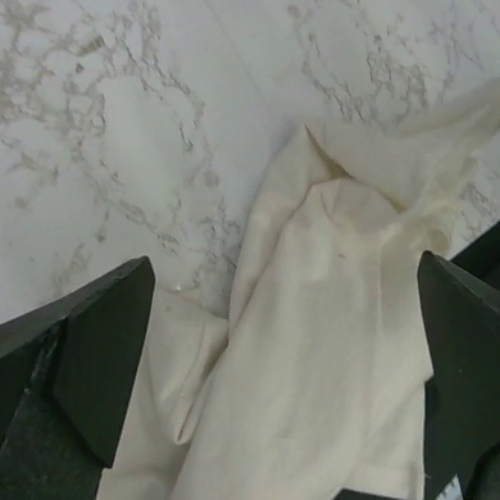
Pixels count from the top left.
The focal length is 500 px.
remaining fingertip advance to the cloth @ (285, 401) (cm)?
About 2.7 cm.
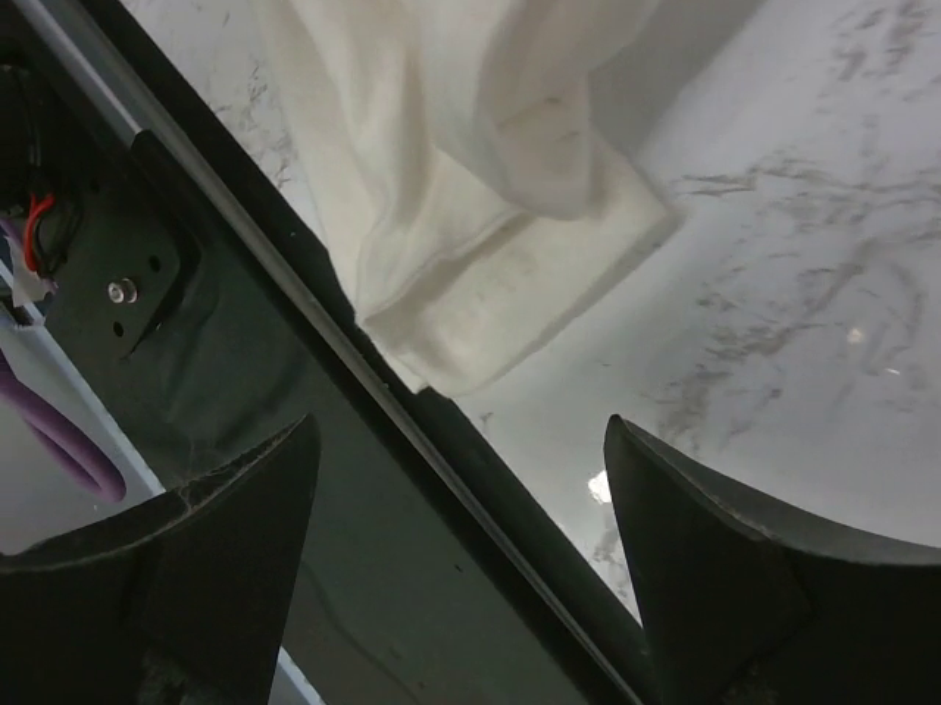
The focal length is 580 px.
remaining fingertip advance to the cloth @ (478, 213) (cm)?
About 5.5 cm.
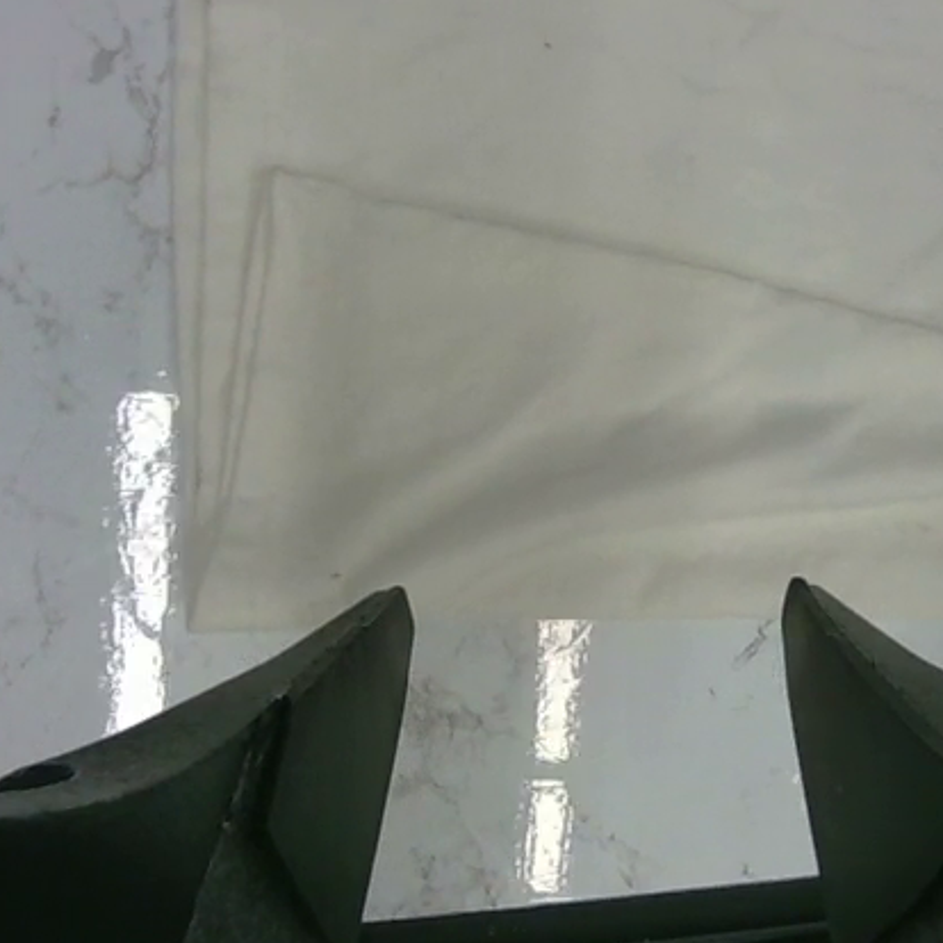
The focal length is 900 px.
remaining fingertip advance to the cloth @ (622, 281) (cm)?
About 18.3 cm.
